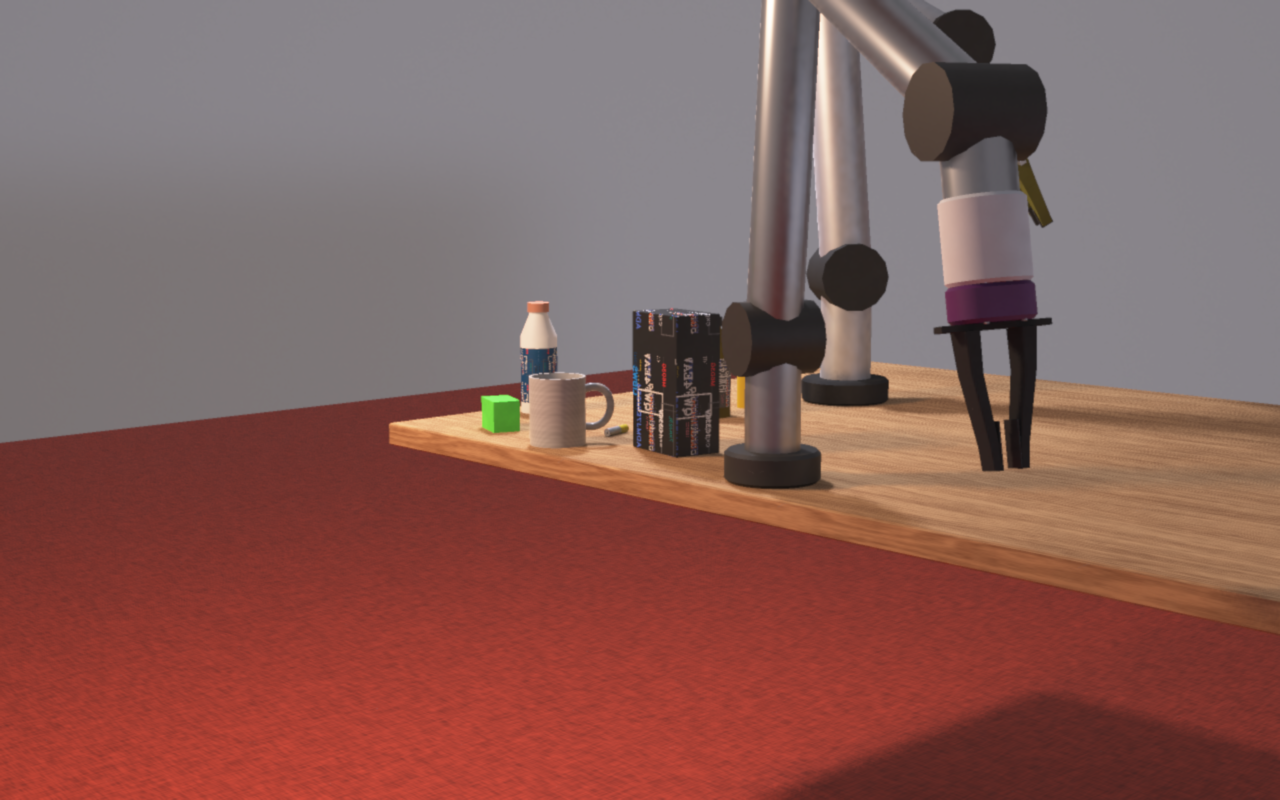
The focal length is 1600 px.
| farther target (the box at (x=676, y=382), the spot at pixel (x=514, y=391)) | the spot at pixel (x=514, y=391) |
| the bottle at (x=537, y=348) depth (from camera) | 2.23m |
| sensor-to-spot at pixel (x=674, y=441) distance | 1.89m |
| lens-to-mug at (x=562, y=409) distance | 1.96m |
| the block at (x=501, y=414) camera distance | 2.08m |
